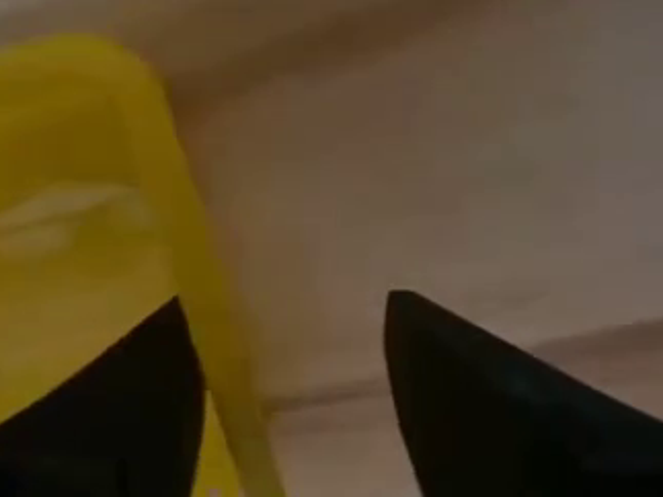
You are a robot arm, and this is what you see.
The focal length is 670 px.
Q: Let me know whether pixel x=35, y=300 is farther from the camera than 7 cm. Return JSON.
A: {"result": true}
Q: Let me know whether pixel x=21, y=315 is farther from the camera than 30 cm. Return JSON.
A: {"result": false}
Q: Let me know whether pixel x=602, y=194 is farther from the camera than 6 cm. Return JSON.
A: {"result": true}
Q: Let me know whether pixel x=144, y=405 is farther from the camera than 4.3 cm. Return JSON.
A: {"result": true}
